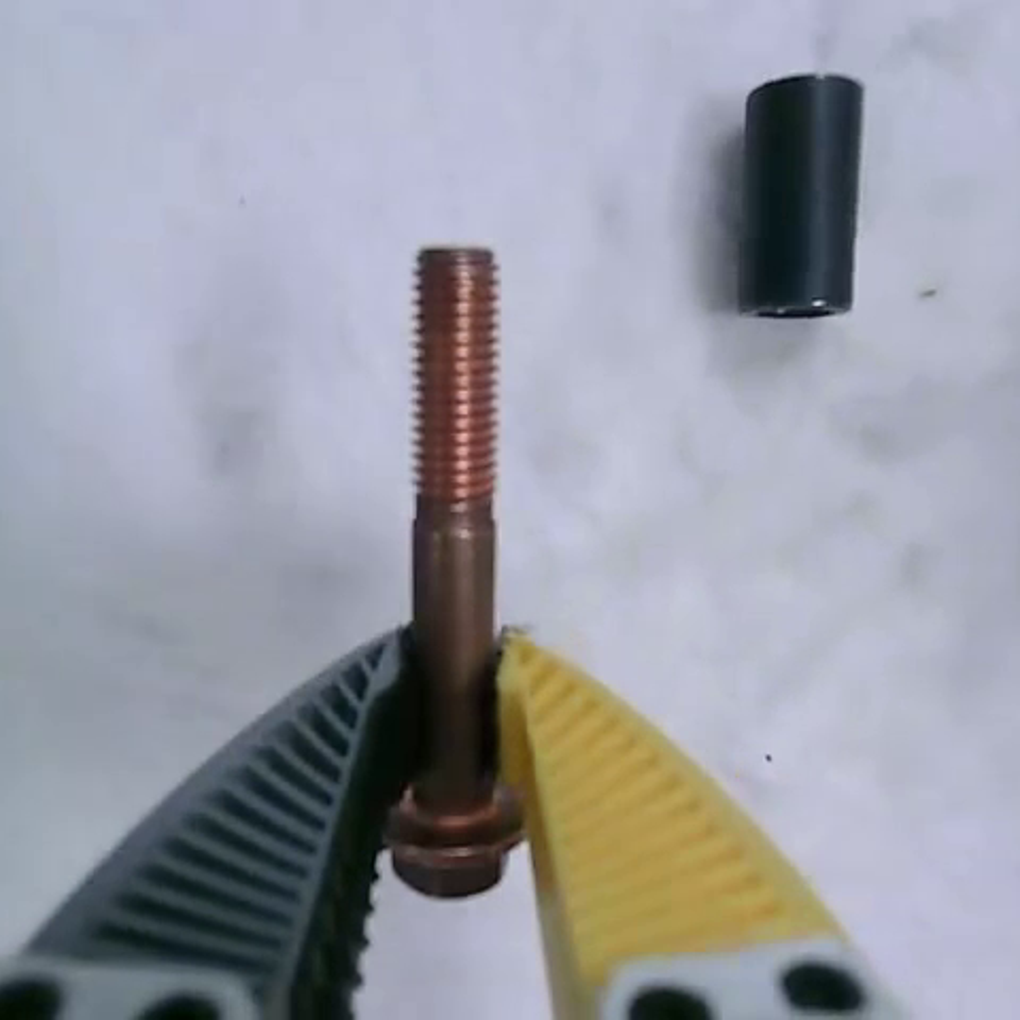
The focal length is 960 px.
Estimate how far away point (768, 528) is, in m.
0.167
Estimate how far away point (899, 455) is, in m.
0.163
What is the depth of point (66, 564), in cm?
18.2
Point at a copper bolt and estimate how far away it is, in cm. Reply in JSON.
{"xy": [453, 383], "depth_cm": 10.9}
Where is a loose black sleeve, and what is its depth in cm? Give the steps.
Position in the image: (800, 192)
Edges: (792, 316), (805, 74)
Span in pixels = √((805 - 792)² + (316 - 74)²) = 242 px
Physical span ≈ 3.6 cm
Depth = focal length · physical span / span in pixels = 960 · 3.6 / 242 = 14.3 cm
